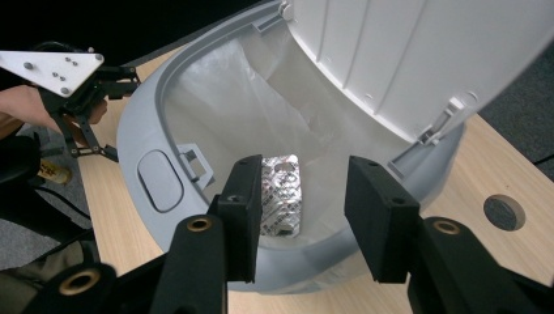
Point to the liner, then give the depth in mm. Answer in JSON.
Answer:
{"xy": [224, 98], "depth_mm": 243}

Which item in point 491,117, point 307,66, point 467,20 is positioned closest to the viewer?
point 467,20

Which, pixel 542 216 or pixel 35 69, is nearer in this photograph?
pixel 35 69

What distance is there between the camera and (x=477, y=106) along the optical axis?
0.129 metres

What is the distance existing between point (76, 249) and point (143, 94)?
445 millimetres

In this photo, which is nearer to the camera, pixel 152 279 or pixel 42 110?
pixel 152 279

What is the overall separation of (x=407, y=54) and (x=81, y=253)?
1.866 feet

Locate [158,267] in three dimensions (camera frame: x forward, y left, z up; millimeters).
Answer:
(64, 27, -25)

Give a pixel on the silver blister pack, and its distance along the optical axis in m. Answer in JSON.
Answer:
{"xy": [281, 202], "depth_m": 0.280}

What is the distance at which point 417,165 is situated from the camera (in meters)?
0.155

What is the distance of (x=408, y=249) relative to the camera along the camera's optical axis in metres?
0.073

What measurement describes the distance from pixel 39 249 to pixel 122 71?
118.9 cm

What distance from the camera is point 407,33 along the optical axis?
0.477 ft

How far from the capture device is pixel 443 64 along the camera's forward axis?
13.6cm

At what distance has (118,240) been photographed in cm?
41.3

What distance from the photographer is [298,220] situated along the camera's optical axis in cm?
27.0

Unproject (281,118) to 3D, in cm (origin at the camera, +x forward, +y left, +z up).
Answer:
(27.2, -0.5, 3.7)

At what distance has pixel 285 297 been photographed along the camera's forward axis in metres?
0.358

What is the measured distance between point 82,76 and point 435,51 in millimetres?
351
